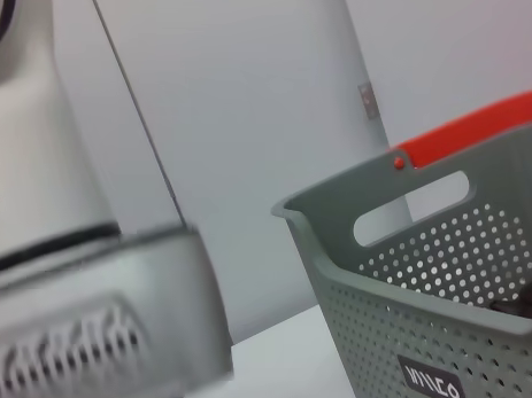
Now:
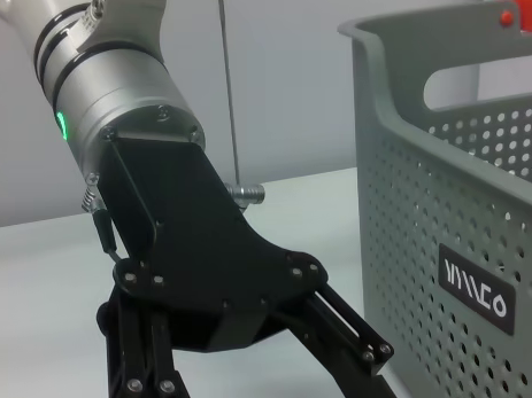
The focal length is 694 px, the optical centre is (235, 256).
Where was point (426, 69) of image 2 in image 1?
[349, 220]
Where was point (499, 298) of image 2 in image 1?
[450, 386]
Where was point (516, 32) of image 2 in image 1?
[410, 170]
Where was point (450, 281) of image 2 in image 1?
[415, 382]
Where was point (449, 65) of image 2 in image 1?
[367, 210]
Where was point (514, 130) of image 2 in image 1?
[437, 242]
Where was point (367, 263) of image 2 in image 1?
[354, 383]
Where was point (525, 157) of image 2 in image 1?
[455, 260]
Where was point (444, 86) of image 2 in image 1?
[380, 212]
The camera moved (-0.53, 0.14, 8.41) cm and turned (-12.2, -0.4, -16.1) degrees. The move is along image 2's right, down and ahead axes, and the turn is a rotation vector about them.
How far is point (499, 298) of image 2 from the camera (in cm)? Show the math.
In image 1: (450, 386)
Lens distortion: small
Without the rotation = (450, 386) rotated by (12.2, 0.4, 16.1) degrees = (427, 292)
Disparity in x = 427 - 499 = -72 px
Pixels from centre = 427 - 235 = 192 px
Depth = (focal length × move right - pixels from centre × move ahead) / disparity = (694 × (-0.53) - 192 × 8.41) / (-72) = (-367.82 - 1614.72) / (-72) = -1982.54 / (-72) = 27.5 cm
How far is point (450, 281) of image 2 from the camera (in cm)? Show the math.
In image 1: (415, 382)
Lens distortion: small
Without the rotation = (415, 382) rotated by (12.2, 0.4, 16.1) degrees = (395, 279)
Disparity in x = 395 - 450 = -55 px
Pixels from centre = 395 - 235 = 160 px
Depth = (focal length × move right - pixels from centre × move ahead) / disparity = (694 × (-0.53) - 160 × 8.41) / (-55) = (-367.82 - 1345.6) / (-55) = -1713.42 / (-55) = 31.2 cm
